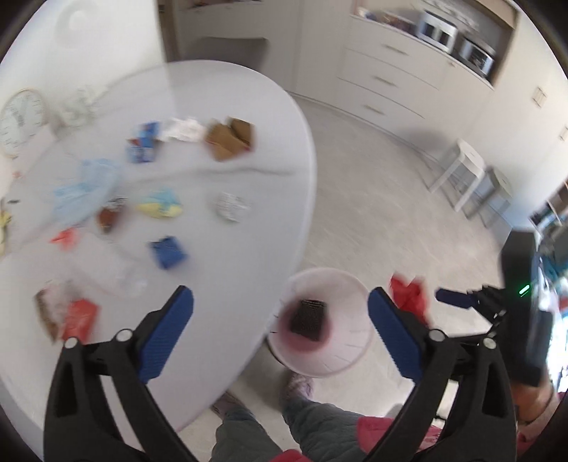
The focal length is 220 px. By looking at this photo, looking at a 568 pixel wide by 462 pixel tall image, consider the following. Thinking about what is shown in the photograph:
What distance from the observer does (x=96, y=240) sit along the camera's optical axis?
252 millimetres

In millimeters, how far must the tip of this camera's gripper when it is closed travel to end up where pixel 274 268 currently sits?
123

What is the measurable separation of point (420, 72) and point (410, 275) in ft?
4.734

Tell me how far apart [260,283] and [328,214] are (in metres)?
1.003

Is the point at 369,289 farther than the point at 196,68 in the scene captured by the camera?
Yes

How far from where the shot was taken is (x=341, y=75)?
1423mm

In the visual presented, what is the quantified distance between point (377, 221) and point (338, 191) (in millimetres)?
299

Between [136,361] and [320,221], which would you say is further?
[320,221]

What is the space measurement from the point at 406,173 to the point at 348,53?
3.474 ft

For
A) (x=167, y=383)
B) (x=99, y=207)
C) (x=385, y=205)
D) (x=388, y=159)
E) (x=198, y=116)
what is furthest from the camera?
(x=388, y=159)

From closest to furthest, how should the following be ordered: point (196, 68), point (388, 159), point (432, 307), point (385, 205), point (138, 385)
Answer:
1. point (138, 385)
2. point (196, 68)
3. point (432, 307)
4. point (385, 205)
5. point (388, 159)

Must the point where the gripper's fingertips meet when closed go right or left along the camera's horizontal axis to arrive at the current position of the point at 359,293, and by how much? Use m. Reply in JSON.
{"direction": "right", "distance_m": 0.191}

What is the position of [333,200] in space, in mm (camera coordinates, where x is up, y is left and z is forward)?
(181, -312, 1242)

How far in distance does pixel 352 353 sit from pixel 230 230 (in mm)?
407

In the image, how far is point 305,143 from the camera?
36.3 cm

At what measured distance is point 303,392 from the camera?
71.6 centimetres

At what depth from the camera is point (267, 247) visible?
0.265 metres

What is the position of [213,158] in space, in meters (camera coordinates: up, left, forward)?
(0.120, 0.109, 0.334)

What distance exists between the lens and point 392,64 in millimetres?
1112

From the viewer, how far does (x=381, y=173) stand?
1.387 meters

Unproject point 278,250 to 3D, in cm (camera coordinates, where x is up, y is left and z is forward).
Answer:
(-2.3, 0.2, 26.4)

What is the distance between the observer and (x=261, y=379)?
77.6 cm

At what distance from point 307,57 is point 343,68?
32.7 centimetres

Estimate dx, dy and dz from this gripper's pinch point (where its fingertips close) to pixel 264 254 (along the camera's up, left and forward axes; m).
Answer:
(0.007, 0.019, 0.129)

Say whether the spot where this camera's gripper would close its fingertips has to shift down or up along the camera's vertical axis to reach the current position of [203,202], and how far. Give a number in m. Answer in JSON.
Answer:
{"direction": "up", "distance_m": 0.076}

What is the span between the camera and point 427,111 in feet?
4.038
